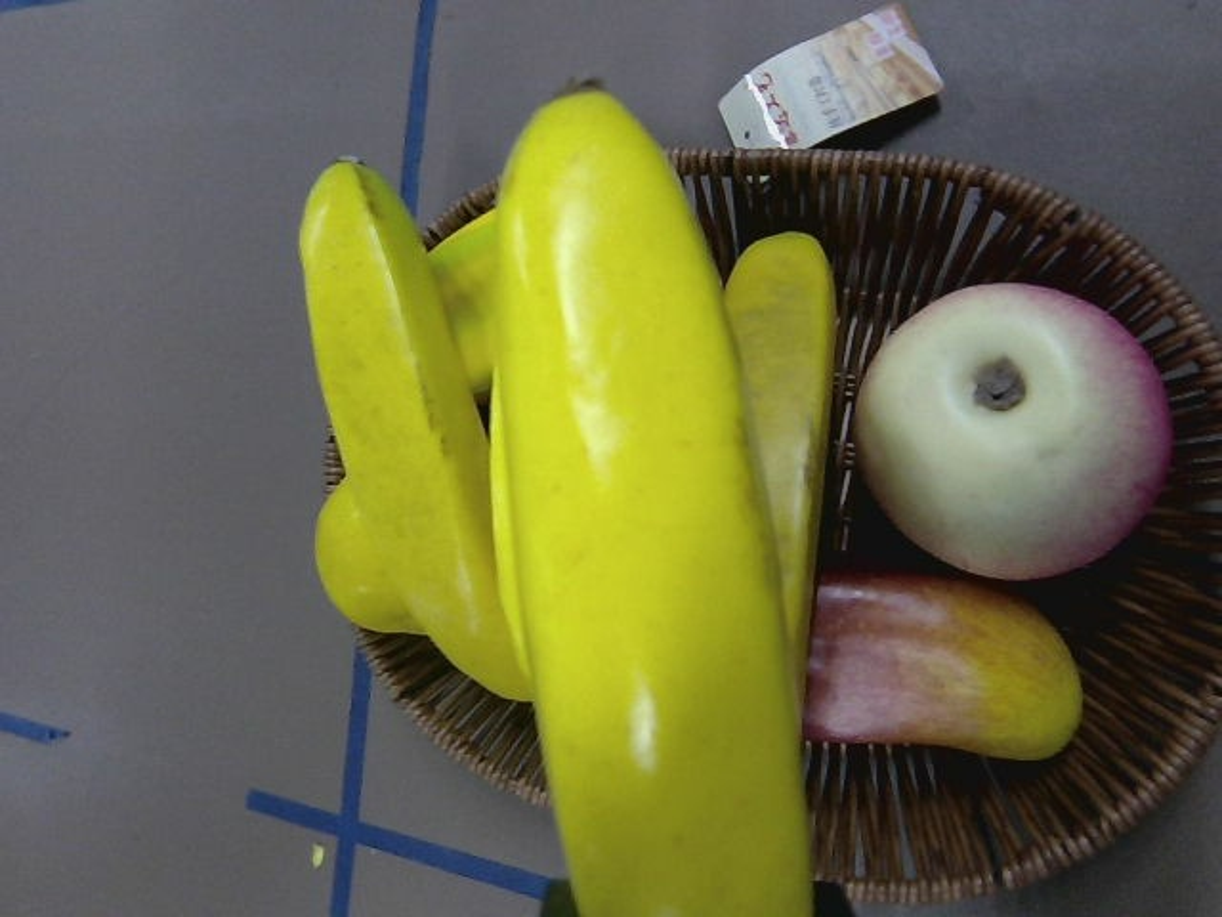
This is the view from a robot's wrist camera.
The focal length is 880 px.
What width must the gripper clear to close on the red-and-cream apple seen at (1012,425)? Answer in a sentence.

It measures about 0.076 m.

